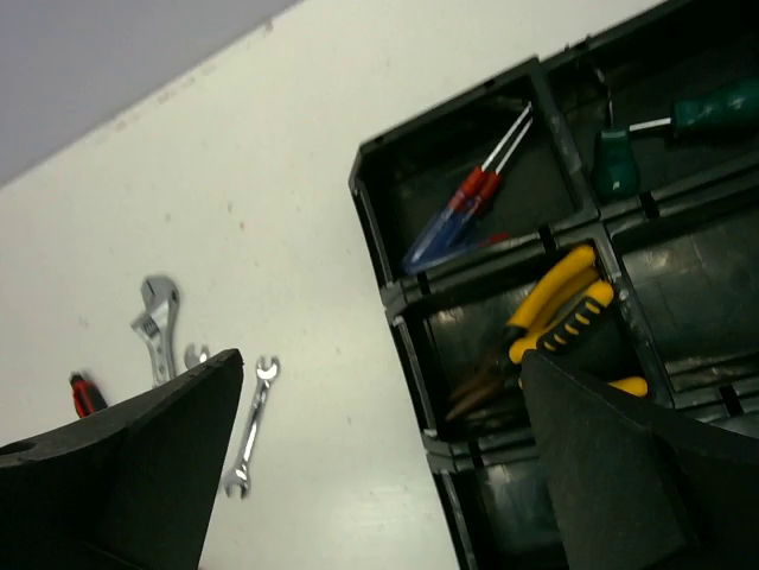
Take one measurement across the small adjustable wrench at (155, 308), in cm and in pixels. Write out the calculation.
Real size ≈ 10.1 cm
Opposite edges: (152, 367), (157, 276)
Apparent size = √((157 − 152)² + (367 − 276)²) = 91 px
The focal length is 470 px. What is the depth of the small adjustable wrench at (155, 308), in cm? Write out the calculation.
Depth = focal length × real size ÷ apparent size = 470 × 10.1 ÷ 91 = 52.2 cm
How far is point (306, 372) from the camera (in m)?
0.45
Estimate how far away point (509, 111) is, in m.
0.35
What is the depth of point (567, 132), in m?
0.30
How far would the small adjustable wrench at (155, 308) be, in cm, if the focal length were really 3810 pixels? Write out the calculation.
Depth = focal length × real size ÷ apparent size = 3810 × 10.1 ÷ 91 = 422.9 cm
